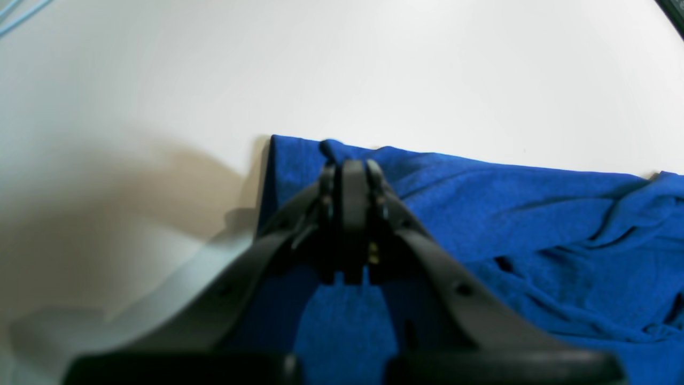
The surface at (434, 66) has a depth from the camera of 23 centimeters.
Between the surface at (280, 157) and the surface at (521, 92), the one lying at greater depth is the surface at (521, 92).
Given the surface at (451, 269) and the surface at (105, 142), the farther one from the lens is the surface at (105, 142).
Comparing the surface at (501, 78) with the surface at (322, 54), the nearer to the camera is the surface at (322, 54).
